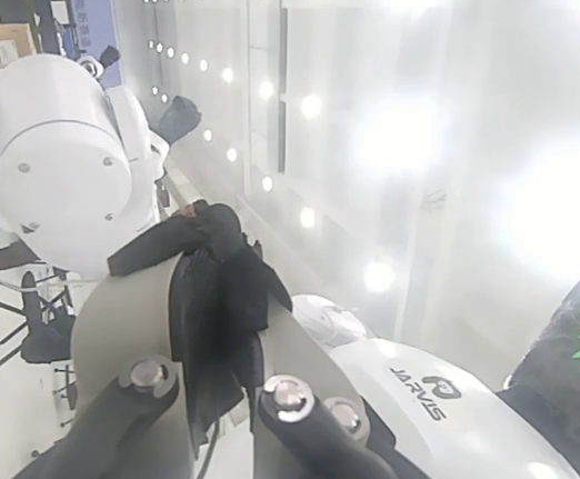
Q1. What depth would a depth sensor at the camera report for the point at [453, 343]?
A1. Around 7.00 meters.

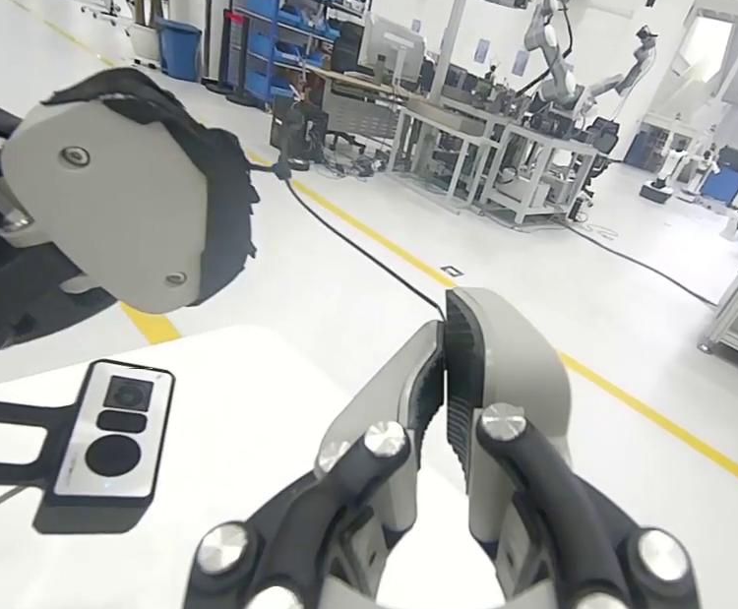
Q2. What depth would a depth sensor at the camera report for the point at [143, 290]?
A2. Around 0.15 meters.

